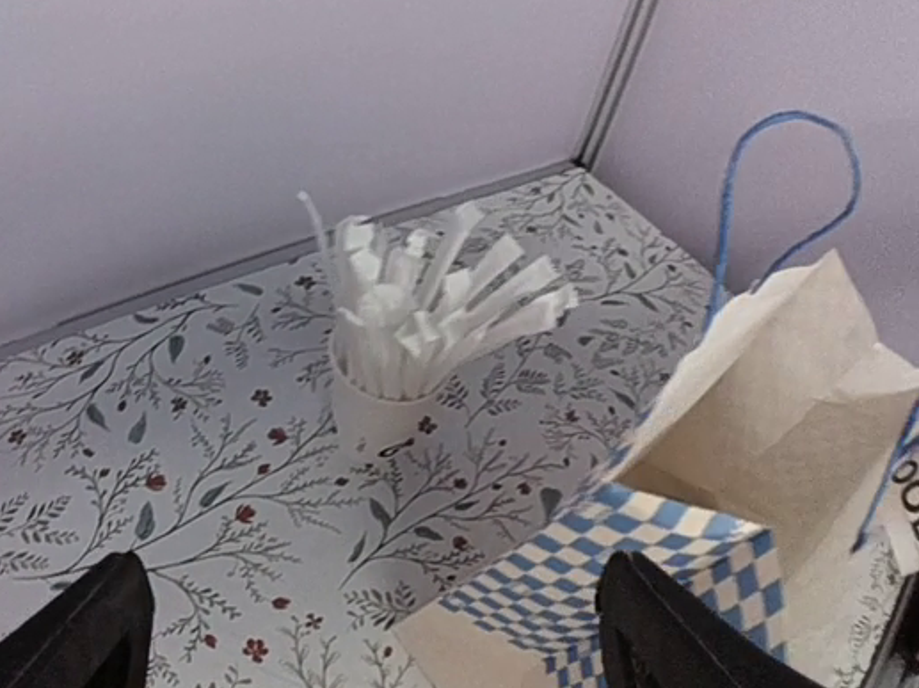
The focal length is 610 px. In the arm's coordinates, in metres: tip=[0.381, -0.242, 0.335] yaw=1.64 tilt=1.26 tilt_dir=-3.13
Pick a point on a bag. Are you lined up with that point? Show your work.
Bag: at (747, 480)
Going straight down, the gripper lands: below the picture
Offset right in the picture ≈ 0.317 m
Offset up in the picture ≈ 0.138 m
Picture right, in the arm's axes = (cos(yaw), sin(yaw)) = (cos(1.64), sin(1.64)) = (-0.069, 0.998)
Picture up, in the arm's axes = (-sin(yaw), cos(yaw)) = (-0.998, -0.069)
Move = offset right × picture right + offset up × picture up = 0.317 × (-0.069, 0.998) + 0.138 × (-0.998, -0.069) = (-0.160, 0.307) m
Goal = tip + move = (0.381, -0.242) + (-0.160, 0.307) = (0.221, 0.065) m
Length of the move = √((-0.160)² + 0.307²) = 0.346 m
Lined up (within 0.02 m)? 0.346 ≥ 0.02, so no
